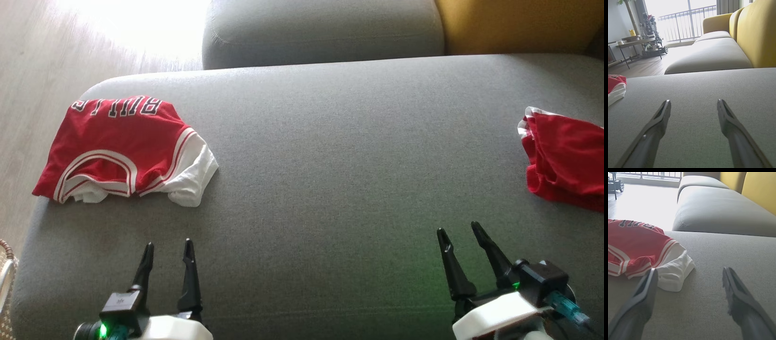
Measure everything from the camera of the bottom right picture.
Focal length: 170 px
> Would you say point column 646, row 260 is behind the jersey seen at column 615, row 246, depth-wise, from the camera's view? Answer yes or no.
no
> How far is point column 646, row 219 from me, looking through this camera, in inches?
69.5 in from the camera.
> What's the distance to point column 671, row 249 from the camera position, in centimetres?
About 35.1 cm.
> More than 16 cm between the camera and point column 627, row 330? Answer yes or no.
no
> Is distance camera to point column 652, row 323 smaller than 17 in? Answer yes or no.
yes
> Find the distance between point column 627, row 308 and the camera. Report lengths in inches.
Around 2.9 in.
